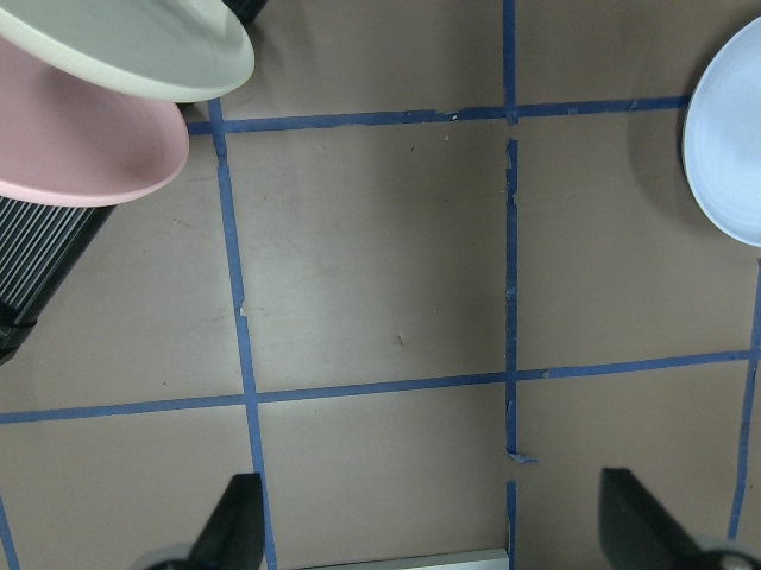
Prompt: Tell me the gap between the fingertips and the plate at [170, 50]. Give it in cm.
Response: 32.0 centimeters, roughly.

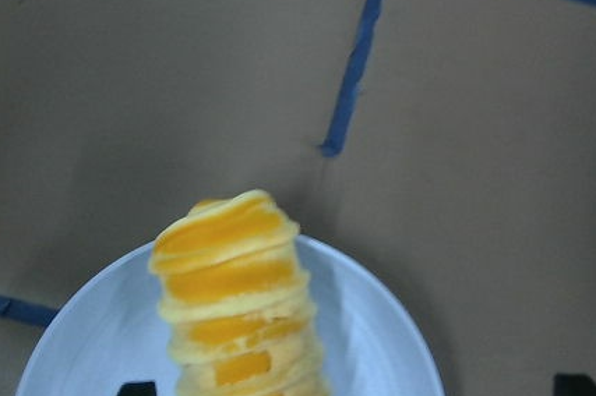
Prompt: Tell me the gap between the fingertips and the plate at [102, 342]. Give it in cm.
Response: 19.0 centimeters, roughly.

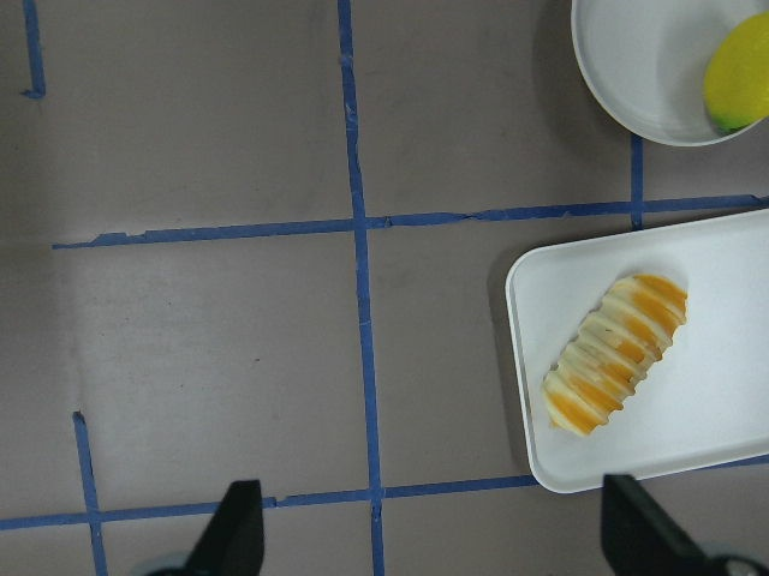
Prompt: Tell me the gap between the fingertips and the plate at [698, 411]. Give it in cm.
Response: 43.6 centimeters, roughly.

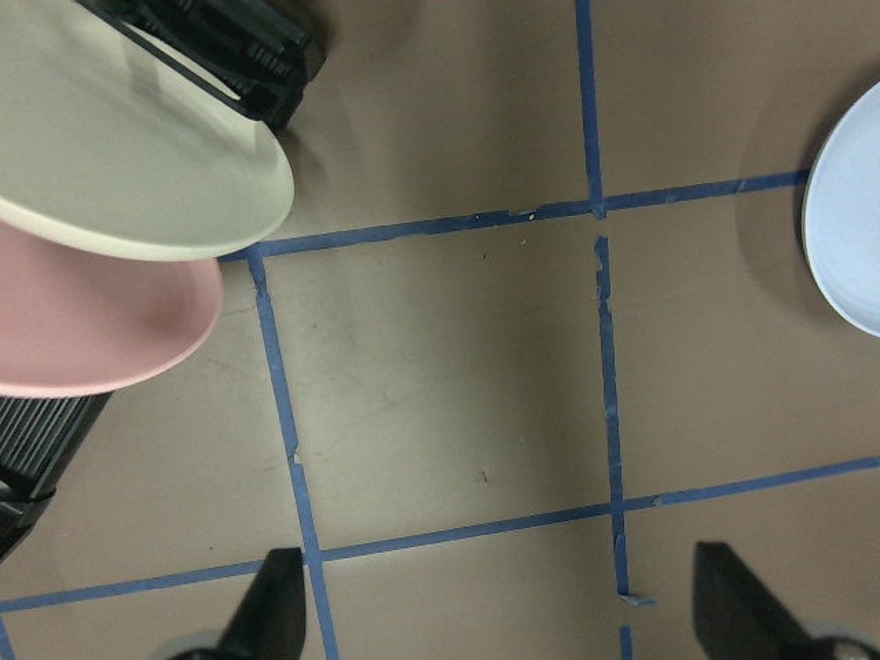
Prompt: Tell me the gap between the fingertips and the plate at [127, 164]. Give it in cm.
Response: 27.2 centimeters, roughly.

